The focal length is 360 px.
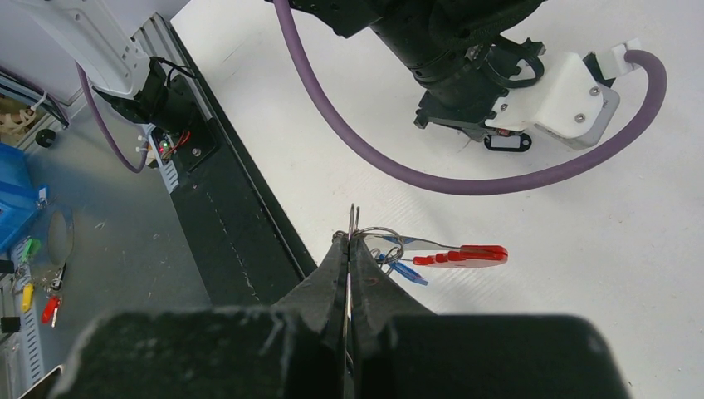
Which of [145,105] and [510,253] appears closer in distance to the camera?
[510,253]

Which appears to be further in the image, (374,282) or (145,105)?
(145,105)

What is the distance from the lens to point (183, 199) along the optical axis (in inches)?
22.11

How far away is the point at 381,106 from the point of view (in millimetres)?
472

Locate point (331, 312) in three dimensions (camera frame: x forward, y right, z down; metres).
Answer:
(0.075, -0.004, 0.023)

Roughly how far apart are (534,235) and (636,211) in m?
0.091

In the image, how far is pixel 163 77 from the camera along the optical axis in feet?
1.766

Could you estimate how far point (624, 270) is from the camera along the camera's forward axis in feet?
1.067

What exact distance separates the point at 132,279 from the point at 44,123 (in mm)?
501

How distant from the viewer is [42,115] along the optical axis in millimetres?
794

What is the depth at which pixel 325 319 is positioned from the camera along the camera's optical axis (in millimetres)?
69

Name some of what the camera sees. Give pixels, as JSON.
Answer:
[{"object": "purple cable", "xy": [465, 187]}, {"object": "keyring", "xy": [383, 241]}, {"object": "blue key", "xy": [408, 273]}]

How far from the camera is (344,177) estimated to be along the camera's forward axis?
0.463 metres

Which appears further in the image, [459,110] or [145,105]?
[145,105]

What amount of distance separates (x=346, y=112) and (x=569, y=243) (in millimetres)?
309

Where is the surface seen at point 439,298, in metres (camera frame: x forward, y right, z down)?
(0.379, 0.092, 0.102)

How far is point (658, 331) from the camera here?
30.5 centimetres
